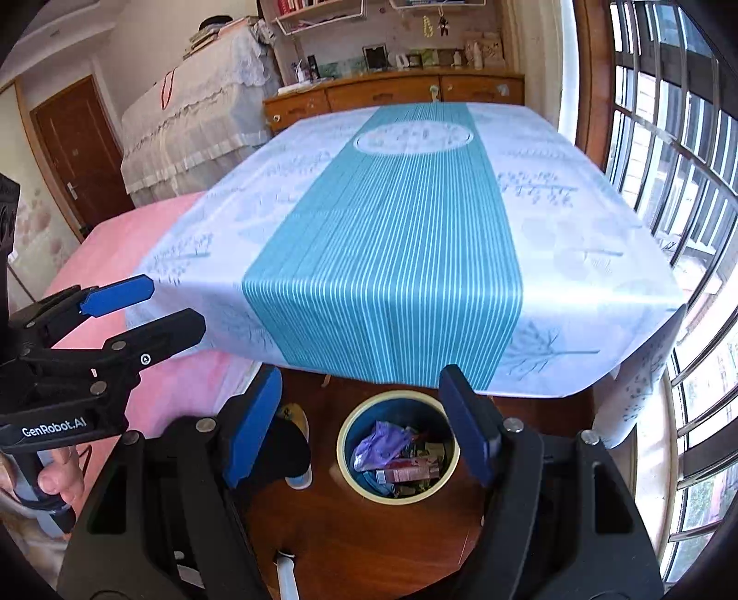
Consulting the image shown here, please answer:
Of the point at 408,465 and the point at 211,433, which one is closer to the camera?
the point at 211,433

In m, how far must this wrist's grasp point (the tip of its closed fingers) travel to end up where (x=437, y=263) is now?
0.118

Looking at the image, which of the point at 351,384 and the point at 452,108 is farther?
the point at 351,384

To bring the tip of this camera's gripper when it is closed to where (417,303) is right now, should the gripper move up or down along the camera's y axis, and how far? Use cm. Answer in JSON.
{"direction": "up", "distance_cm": 2.8}

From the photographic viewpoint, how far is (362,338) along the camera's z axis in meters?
0.250

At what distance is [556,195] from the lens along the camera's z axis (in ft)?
0.821

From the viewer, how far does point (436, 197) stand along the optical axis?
0.280 m

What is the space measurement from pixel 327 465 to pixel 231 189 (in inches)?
28.64

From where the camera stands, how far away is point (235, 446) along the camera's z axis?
0.241ft

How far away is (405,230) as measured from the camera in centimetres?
25.1

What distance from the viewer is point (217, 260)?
0.282 meters

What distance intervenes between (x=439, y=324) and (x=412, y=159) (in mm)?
253

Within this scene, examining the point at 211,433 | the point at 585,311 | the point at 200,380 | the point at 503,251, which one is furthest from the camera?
the point at 200,380

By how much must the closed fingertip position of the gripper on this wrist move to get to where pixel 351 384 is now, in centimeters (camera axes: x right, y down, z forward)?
(-3.0, 25.7, 73.2)

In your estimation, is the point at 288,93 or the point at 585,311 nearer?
the point at 585,311

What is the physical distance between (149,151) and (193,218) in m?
1.855

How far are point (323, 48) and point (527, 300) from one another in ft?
5.969

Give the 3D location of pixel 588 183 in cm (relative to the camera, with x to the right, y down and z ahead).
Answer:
(29.6, -13.9, 25.9)

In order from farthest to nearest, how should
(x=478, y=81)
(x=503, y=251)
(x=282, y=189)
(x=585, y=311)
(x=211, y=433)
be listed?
(x=478, y=81)
(x=282, y=189)
(x=503, y=251)
(x=585, y=311)
(x=211, y=433)

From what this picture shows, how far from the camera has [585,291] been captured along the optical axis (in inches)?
6.53

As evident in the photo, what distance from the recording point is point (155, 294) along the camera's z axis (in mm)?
313

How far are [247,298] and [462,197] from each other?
0.780ft

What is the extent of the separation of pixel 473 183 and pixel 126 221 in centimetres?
151.7

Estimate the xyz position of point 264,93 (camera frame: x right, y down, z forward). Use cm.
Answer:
(-52.3, -108.1, 121.6)

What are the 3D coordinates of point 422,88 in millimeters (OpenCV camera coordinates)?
(253, -826, 923)

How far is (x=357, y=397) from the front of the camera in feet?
2.709

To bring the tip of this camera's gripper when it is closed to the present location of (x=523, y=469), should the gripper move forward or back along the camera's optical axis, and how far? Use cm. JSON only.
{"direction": "back", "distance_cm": 7.4}
